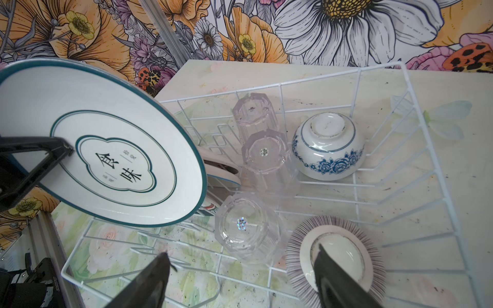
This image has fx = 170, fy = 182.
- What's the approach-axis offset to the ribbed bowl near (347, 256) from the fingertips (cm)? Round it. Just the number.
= 5
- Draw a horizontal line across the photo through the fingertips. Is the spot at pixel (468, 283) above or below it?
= below
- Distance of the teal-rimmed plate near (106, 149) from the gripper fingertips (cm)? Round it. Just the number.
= 16
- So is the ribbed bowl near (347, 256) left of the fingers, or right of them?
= right
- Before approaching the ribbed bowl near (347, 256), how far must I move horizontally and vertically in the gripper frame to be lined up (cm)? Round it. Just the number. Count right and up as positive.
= [11, -7]
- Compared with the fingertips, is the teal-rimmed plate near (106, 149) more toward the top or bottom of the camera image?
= top
